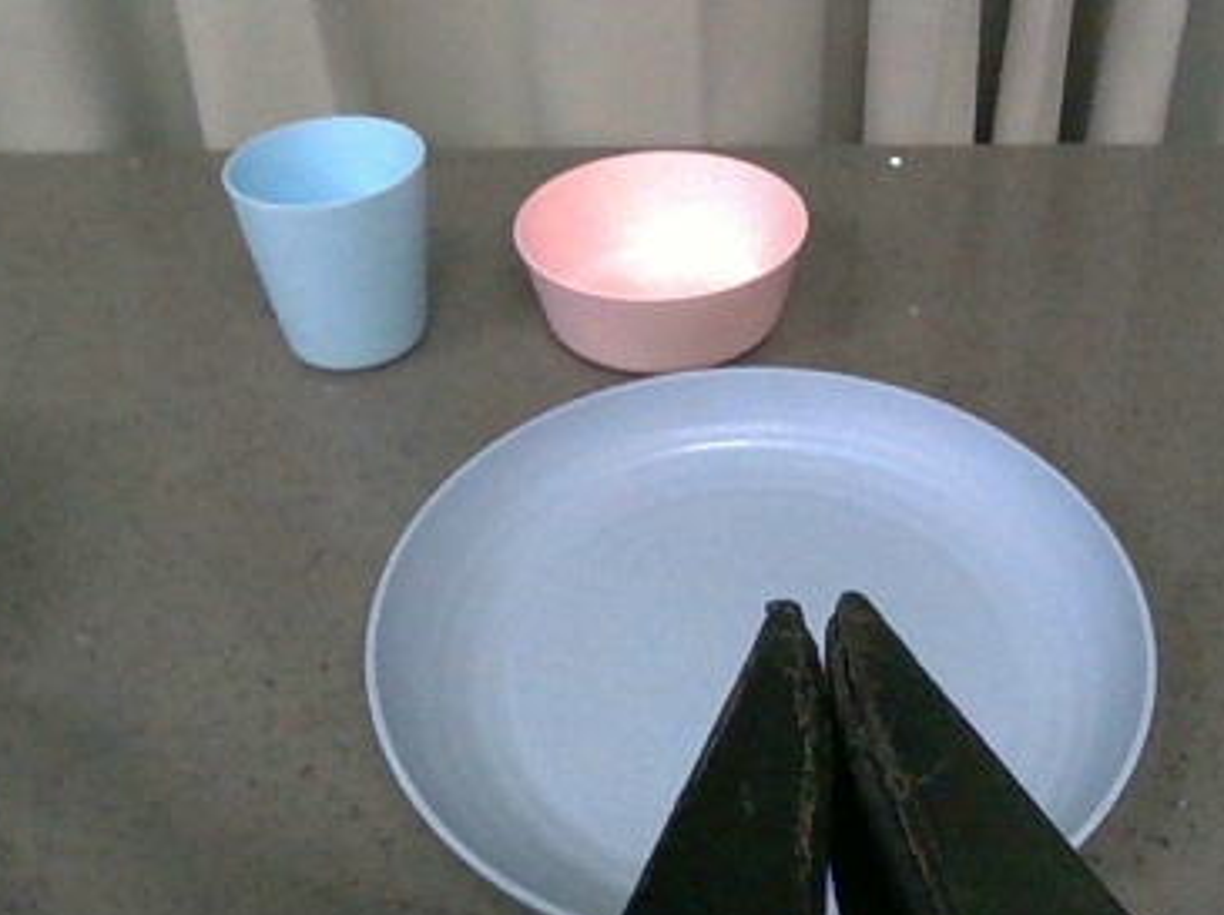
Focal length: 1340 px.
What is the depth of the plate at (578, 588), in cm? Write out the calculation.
Real size ~ 21.8 cm
Edge pixels: (374, 707), (1124, 560)
Size in pixels = sqrt((1124 - 374)**2 + (707 - 560)**2) = 764 px
Distance = focal length * real size / size in pixels = 1340 * 21.8 / 764 = 38.2 cm
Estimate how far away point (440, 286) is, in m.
0.583
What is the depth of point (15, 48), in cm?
67.7
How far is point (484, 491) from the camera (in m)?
0.428
